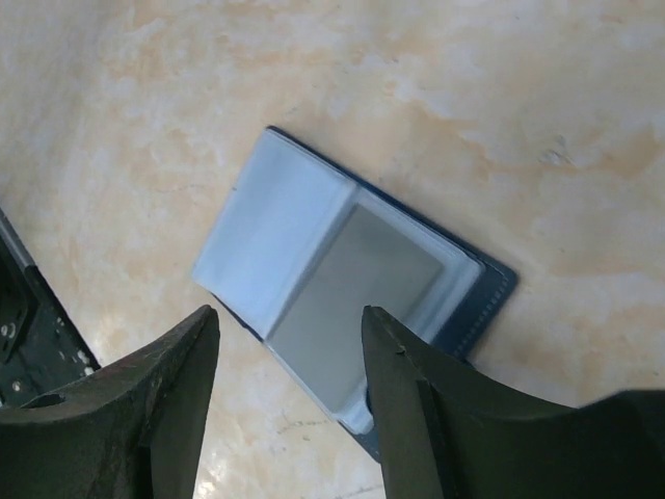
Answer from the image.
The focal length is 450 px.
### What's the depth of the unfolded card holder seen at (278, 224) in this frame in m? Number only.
0.234

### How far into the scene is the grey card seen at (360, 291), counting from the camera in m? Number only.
0.209

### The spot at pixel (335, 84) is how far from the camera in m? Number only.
0.243

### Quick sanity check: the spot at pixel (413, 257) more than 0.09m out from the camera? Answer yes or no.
yes

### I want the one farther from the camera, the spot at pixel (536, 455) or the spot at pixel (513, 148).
spot at pixel (513, 148)

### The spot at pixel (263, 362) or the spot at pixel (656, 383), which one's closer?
spot at pixel (656, 383)

